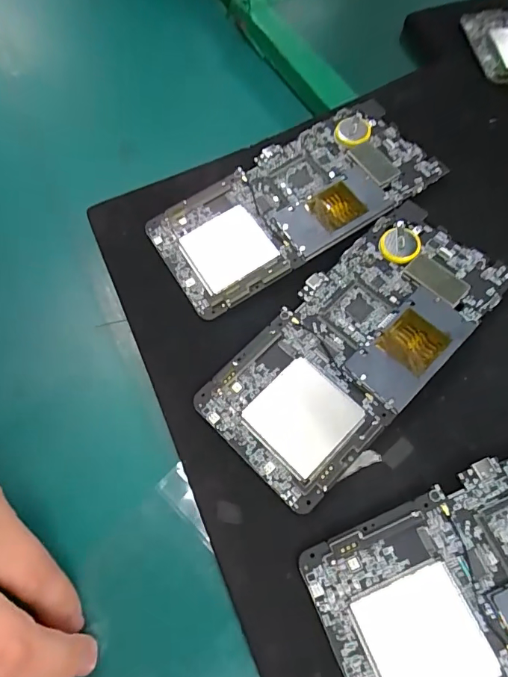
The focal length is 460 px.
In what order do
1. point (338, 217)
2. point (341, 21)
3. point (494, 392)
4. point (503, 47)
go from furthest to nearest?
point (341, 21) → point (503, 47) → point (338, 217) → point (494, 392)

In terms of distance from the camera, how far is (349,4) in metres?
0.336

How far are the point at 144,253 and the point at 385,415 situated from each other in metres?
0.151

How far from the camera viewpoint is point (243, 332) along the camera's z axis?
0.227 meters

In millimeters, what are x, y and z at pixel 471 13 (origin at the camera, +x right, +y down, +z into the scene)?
(142, -213, 298)

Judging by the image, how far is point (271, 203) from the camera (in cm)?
25.0

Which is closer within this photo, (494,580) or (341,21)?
(494,580)

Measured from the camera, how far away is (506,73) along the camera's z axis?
27.3 cm

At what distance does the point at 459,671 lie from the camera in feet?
0.540

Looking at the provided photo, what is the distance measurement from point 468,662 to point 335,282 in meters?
0.164

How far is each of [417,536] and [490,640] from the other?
1.62 inches

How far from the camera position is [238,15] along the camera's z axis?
1.094ft

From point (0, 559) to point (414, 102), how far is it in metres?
0.307

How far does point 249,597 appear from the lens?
0.599 feet

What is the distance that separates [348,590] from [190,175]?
226 mm

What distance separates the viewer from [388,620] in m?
0.174

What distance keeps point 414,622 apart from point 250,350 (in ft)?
0.422

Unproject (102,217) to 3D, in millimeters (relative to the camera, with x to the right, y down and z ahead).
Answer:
(-87, -70, 263)

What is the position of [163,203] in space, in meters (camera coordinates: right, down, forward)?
(-0.052, -0.077, 0.259)

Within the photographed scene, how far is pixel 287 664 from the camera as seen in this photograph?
173 millimetres

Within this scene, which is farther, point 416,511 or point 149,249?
point 149,249

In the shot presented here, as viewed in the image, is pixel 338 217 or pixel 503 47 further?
pixel 503 47

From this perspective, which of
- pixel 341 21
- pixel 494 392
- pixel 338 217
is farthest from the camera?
pixel 341 21
